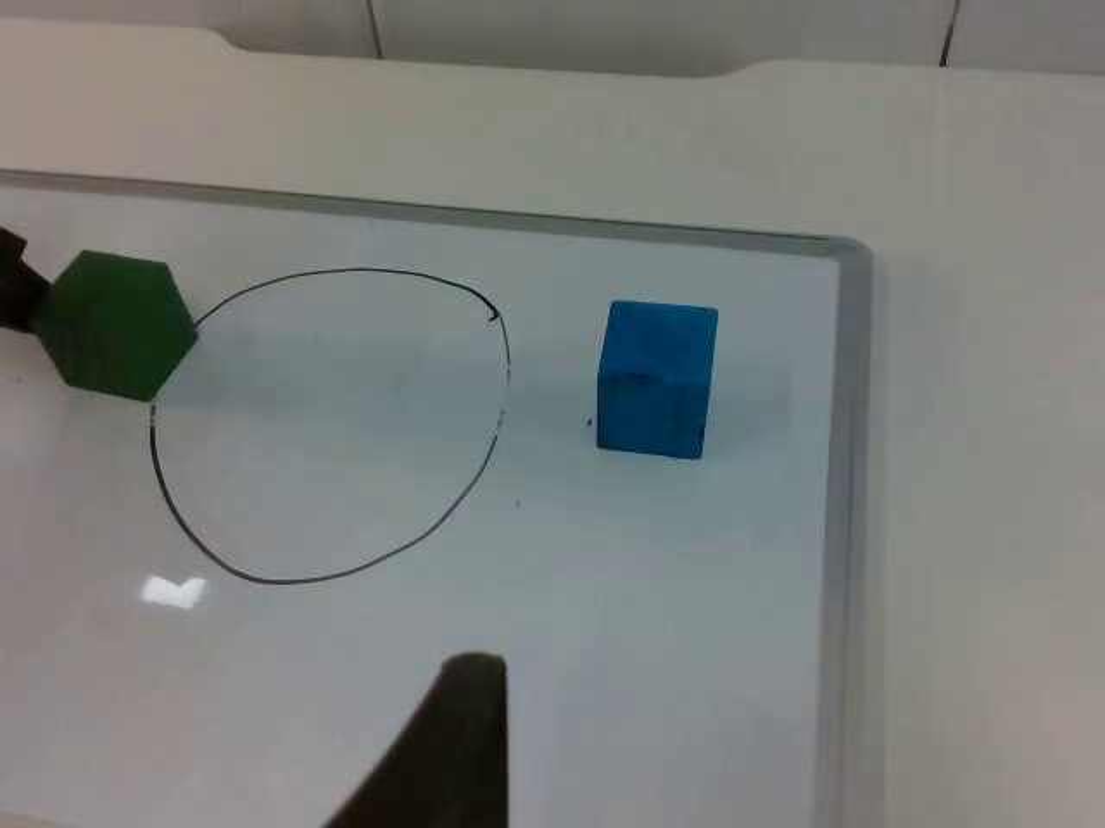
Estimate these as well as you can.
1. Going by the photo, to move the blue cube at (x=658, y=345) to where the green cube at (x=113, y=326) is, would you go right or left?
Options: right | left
left
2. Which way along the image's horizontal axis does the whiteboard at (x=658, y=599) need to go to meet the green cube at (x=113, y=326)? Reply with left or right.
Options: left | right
left
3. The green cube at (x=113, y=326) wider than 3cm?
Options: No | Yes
Yes
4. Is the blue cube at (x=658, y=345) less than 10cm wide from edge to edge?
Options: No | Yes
Yes
